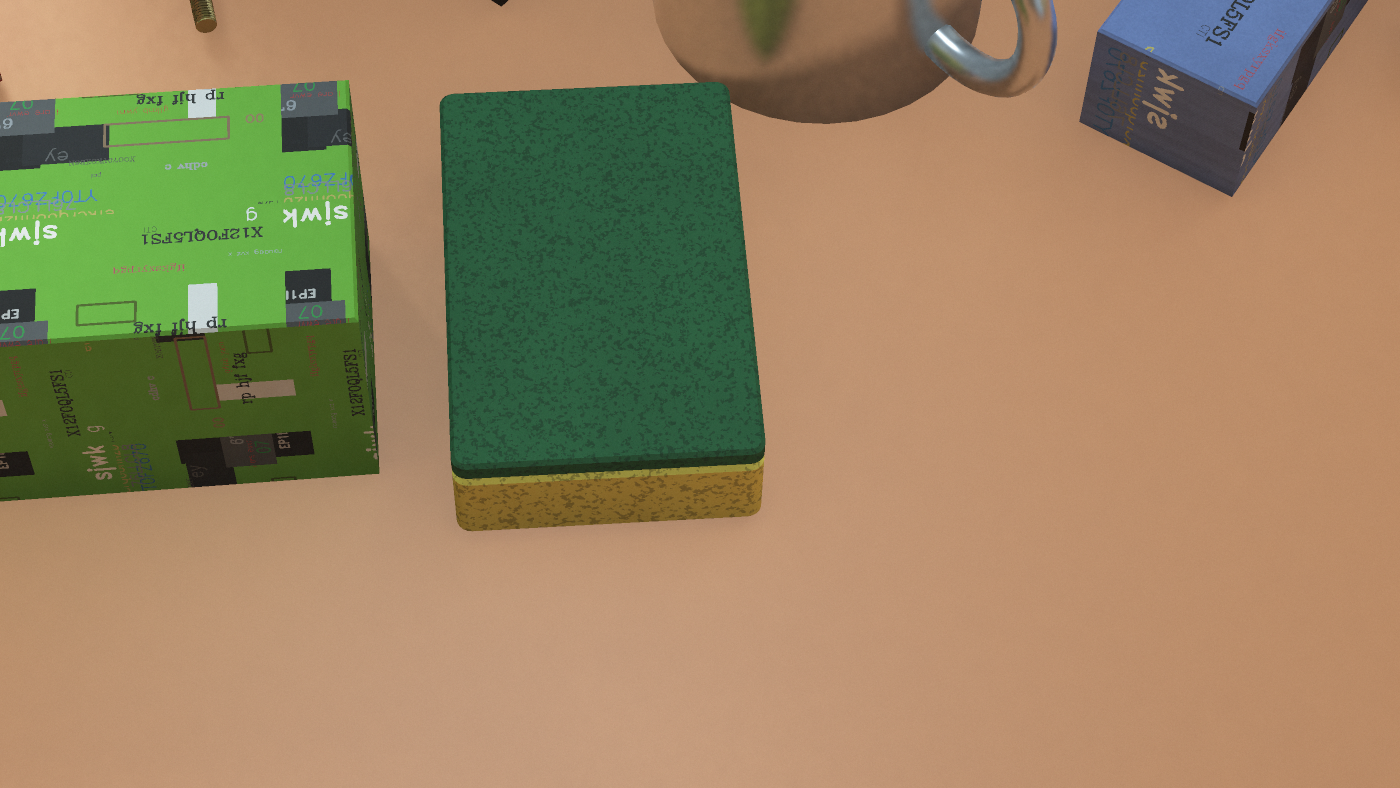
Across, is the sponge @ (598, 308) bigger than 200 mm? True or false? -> False.
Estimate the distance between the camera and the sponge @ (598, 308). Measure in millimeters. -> The depth is 698 mm.
